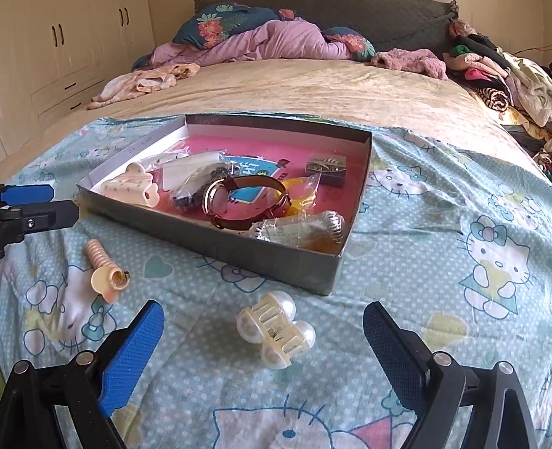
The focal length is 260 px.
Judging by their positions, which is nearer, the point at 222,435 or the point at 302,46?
the point at 222,435

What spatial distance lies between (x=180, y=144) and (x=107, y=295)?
27.8 cm

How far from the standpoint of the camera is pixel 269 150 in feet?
1.117

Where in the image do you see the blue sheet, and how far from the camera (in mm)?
[454,294], 158 mm

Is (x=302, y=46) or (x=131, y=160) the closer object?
(x=131, y=160)

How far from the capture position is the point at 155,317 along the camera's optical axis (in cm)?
9.9

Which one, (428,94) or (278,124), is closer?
(278,124)

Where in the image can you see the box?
[223, 247]

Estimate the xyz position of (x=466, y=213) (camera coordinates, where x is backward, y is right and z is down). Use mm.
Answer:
(-208, 192, -13)

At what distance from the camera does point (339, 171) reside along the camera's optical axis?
0.260 meters

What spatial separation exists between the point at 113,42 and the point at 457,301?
2.972 m

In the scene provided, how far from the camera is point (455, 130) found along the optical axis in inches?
17.63

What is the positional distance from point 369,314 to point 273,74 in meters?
0.955

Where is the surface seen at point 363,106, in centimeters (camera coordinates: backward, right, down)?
(-51.8, 19.9, -26.6)

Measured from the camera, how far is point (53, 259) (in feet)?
0.663

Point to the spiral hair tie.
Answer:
(103, 268)

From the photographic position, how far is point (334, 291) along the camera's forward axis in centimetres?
17.7

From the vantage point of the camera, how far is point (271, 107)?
1.642ft

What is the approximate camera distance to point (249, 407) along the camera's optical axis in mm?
122
